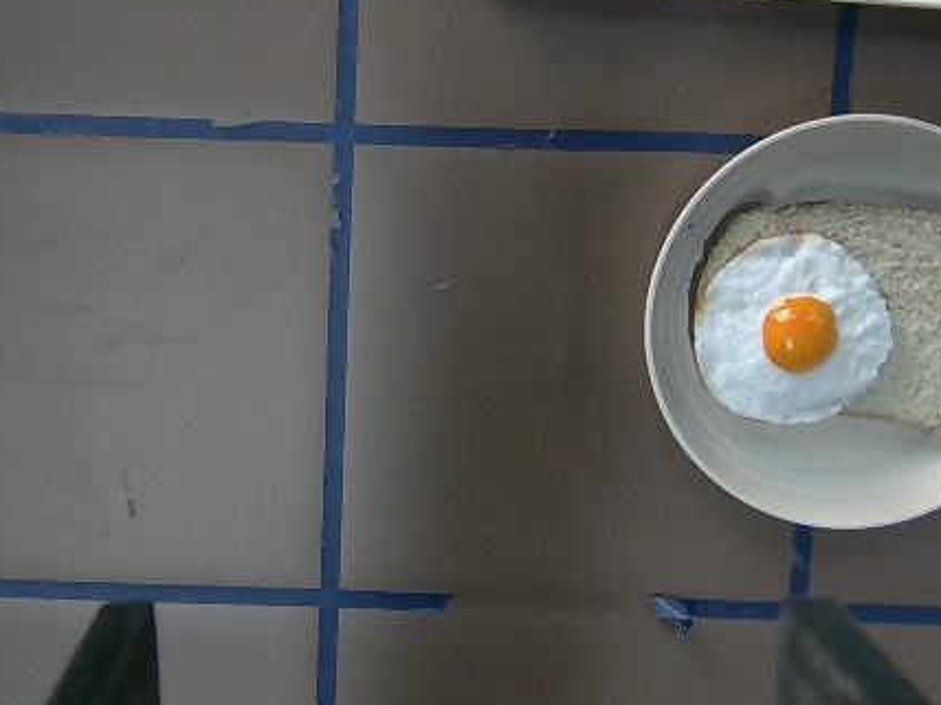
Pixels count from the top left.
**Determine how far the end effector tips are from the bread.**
16.3 inches.

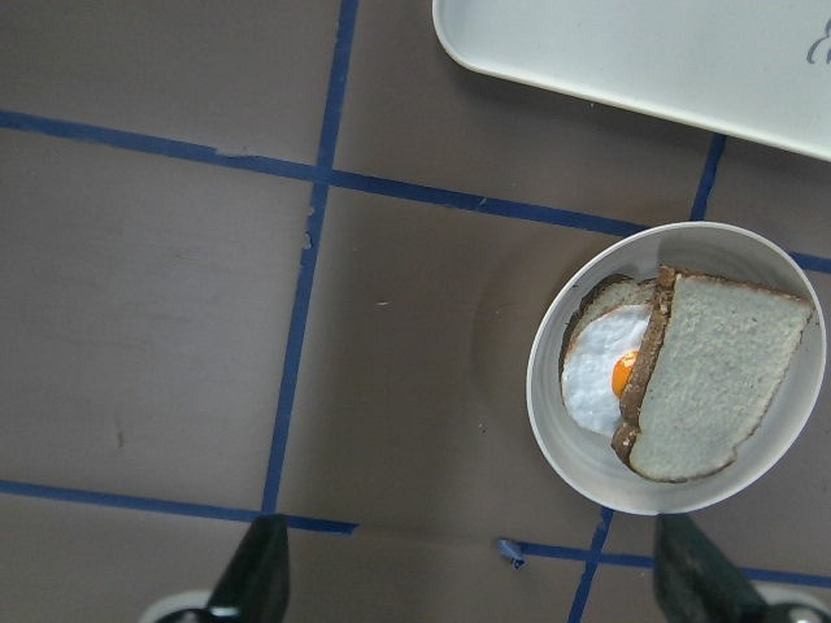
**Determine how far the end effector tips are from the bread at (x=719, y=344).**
10.8 inches.

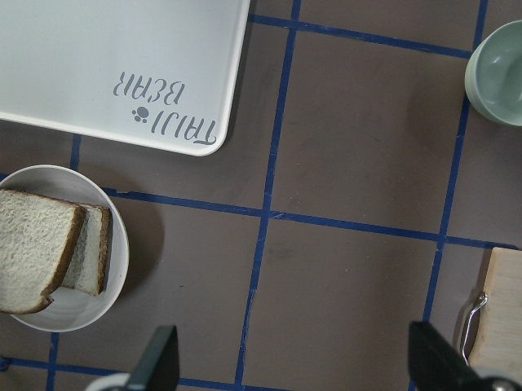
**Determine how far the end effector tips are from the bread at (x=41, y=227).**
15.7 inches.

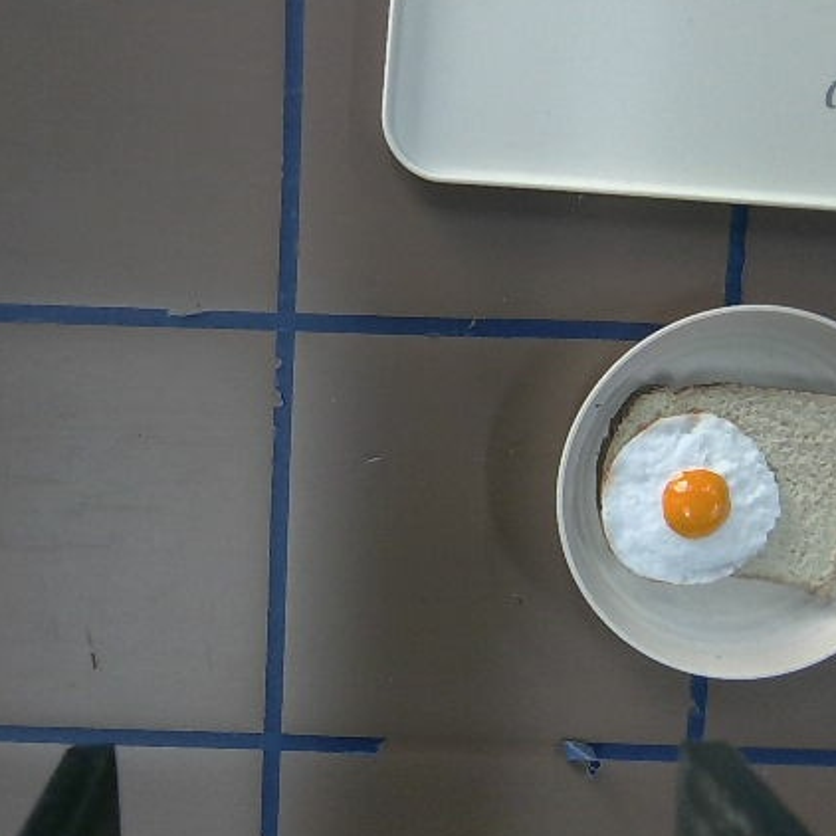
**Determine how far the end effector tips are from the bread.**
16.2 inches.

